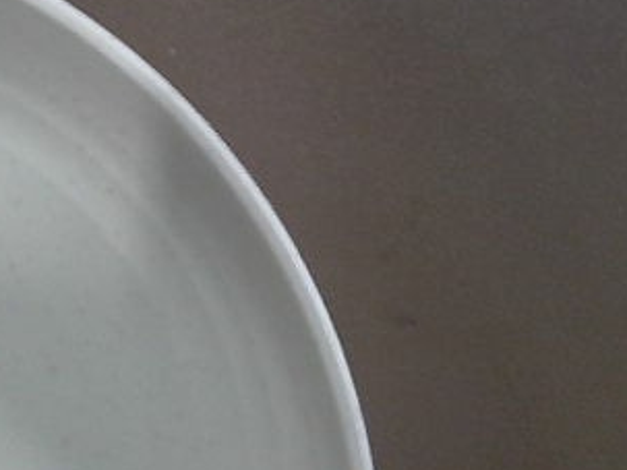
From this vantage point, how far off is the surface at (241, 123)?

17 centimetres.

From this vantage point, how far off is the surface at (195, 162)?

15 centimetres.

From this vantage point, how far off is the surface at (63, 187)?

16 centimetres.

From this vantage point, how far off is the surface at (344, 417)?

16 centimetres.

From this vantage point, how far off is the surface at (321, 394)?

16 centimetres.

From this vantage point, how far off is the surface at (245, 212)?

15 centimetres.

